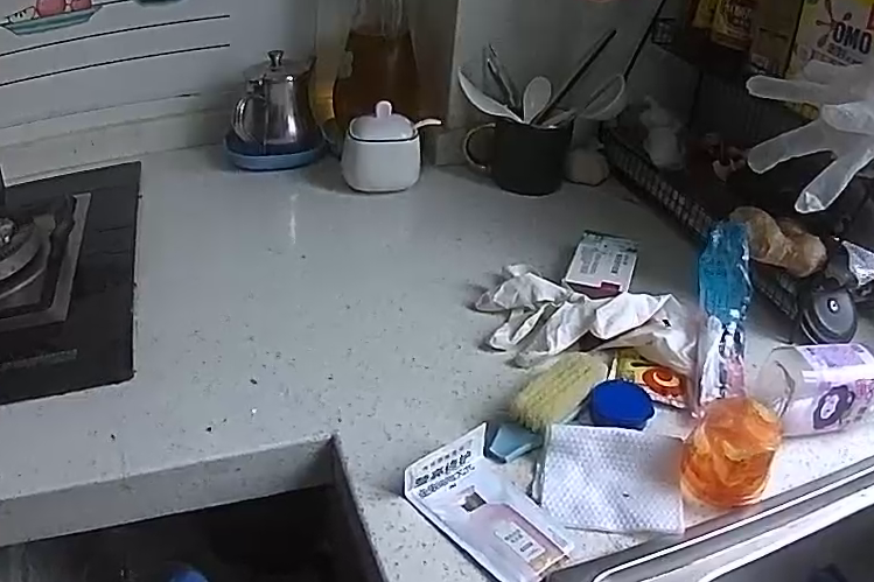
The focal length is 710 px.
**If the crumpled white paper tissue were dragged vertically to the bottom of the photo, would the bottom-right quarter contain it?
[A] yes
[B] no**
[A]

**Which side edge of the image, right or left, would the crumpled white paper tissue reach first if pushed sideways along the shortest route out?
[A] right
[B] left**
[A]

